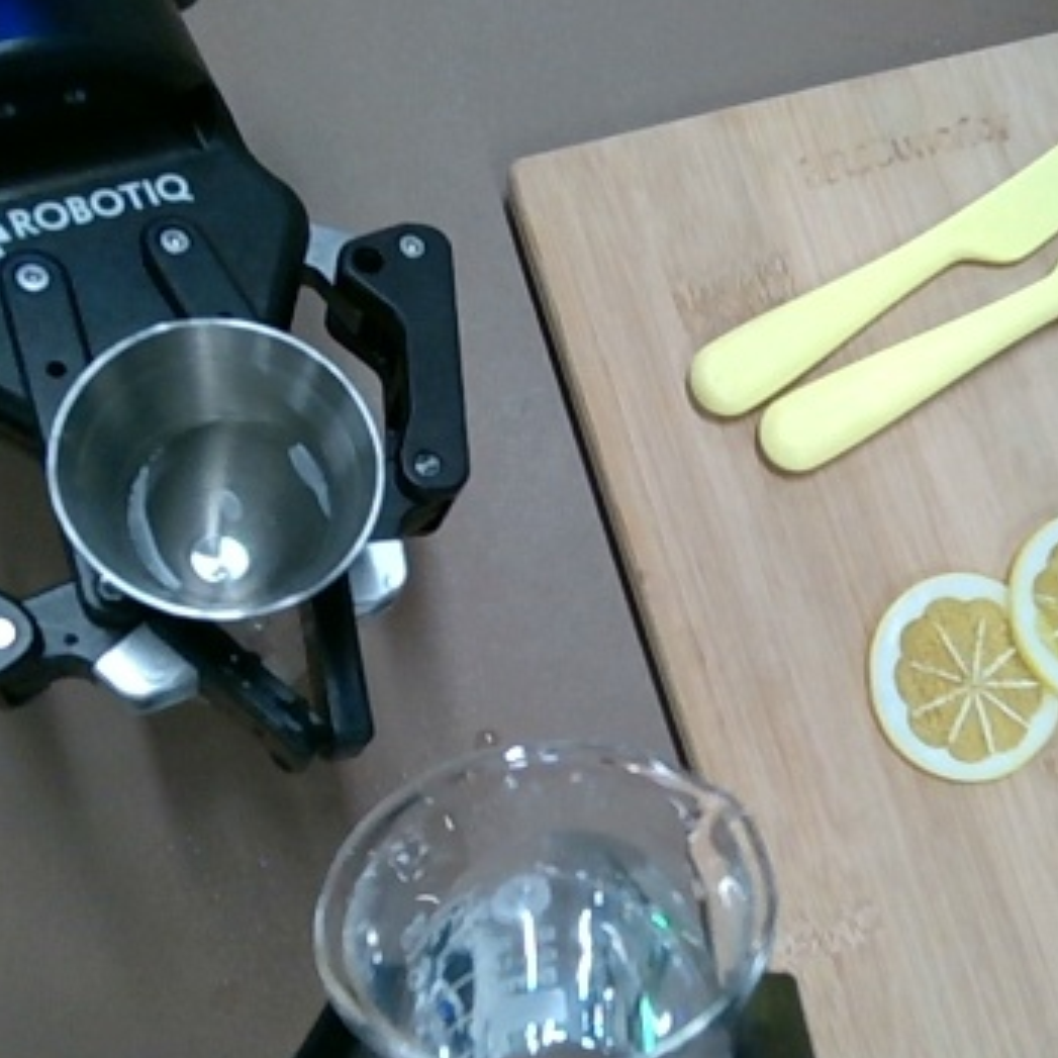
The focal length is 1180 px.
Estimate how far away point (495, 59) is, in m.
0.357
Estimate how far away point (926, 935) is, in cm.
32.5
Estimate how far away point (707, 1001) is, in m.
0.146
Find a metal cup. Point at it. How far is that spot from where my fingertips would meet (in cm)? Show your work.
Where the fingertips would meet: at (575, 1035), depth ~ 16.4 cm
Metal cup: at (210, 450), depth ~ 19.6 cm
Ahead = object depth - fingertip depth = 19.6 - 16.4 = 3.2 cm
Right of the fingertips ~ -6.3 cm
Down from the fingertips ~ -8.6 cm
Total distance = sqrt(ahead**2 + right**2 + down**2) = sqrt(3.2**2 + (-6.3)**2 + (-8.6)**2) = 11.1 cm
